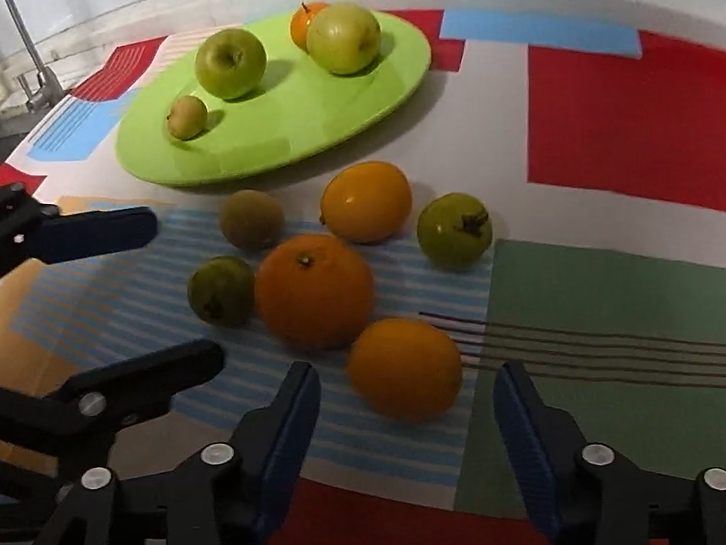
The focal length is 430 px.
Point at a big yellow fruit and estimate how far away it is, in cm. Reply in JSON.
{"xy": [406, 365], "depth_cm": 12.0}
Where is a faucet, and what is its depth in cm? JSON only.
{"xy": [51, 93], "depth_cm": 35.2}
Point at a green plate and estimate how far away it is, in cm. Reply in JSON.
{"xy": [300, 112], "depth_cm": 24.4}
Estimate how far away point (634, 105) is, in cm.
23.4
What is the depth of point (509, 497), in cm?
11.6
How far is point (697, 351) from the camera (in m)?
0.14
